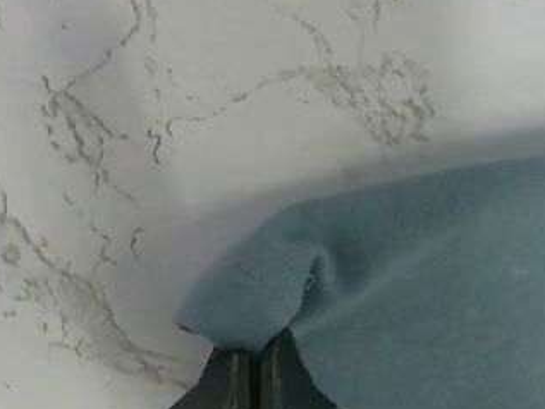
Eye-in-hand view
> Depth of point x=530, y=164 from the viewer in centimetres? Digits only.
14.9
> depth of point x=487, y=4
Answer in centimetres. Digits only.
14.3
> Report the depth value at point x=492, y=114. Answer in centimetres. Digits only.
14.8
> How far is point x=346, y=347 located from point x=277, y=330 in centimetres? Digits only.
2.4
